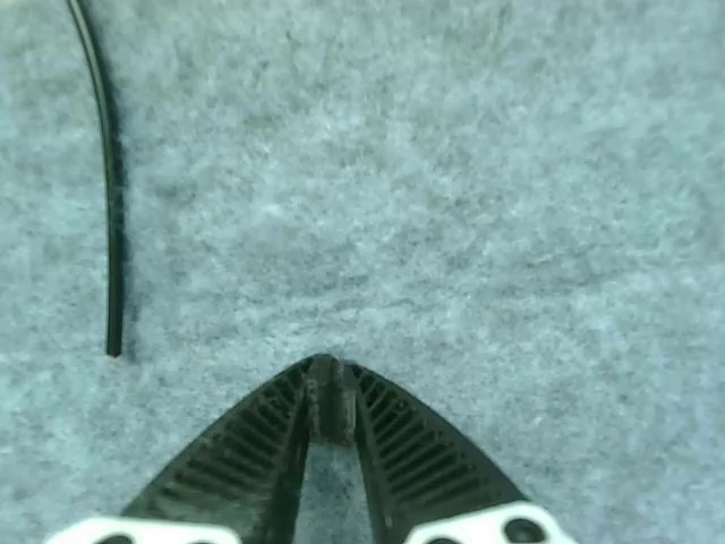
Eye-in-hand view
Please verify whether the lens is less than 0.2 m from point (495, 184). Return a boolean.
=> True
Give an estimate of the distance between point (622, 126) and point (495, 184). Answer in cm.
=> 3.0
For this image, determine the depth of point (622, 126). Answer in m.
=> 0.111
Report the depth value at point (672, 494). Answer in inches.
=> 4.6
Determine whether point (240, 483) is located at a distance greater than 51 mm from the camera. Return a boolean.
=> True
